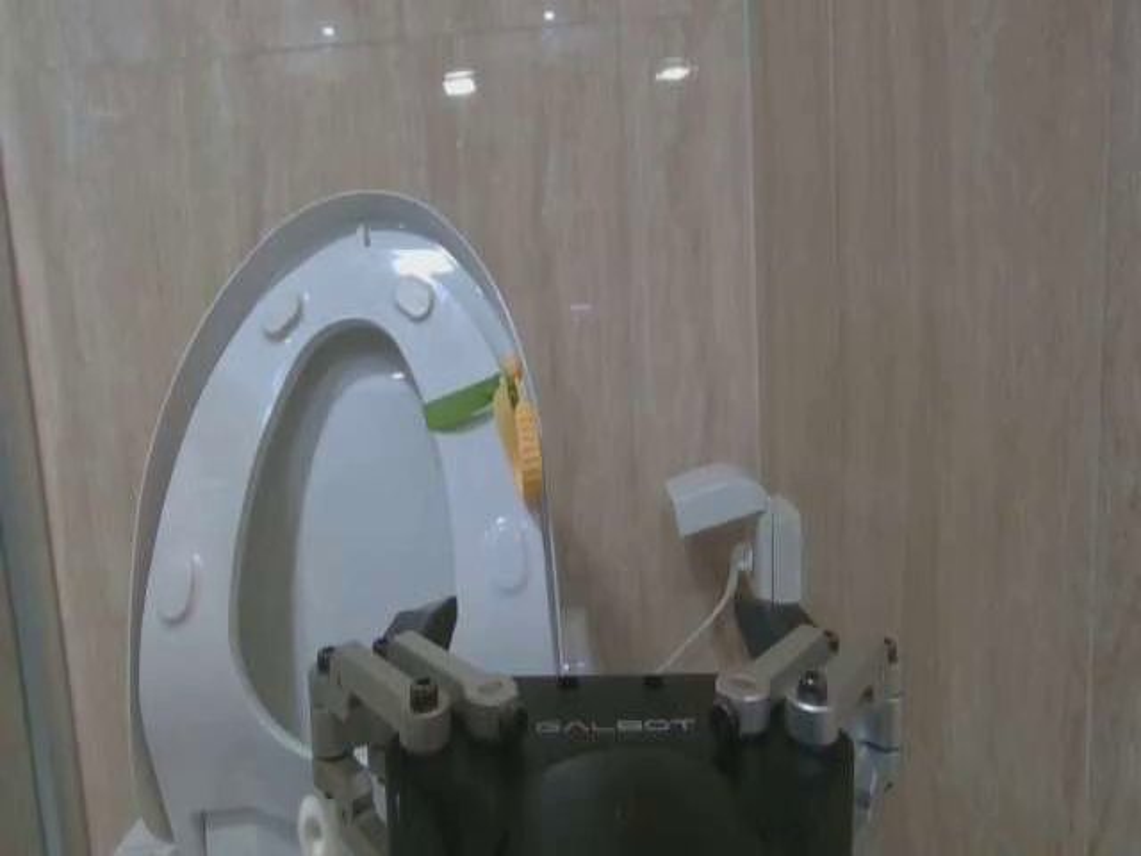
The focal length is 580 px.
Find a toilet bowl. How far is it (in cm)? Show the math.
Location: (334, 485)
Edges: (137, 529), (546, 514)
Size in the image = √((546 - 137)² + (529 - 514)²) = 409 px
Actual size ≈ 37.7 cm
Depth = focal length × actual size / size in the image = 580 × 37.7 / 409 = 53.5 cm
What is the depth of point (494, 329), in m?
0.547
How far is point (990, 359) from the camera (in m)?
0.379
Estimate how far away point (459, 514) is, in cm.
51.2
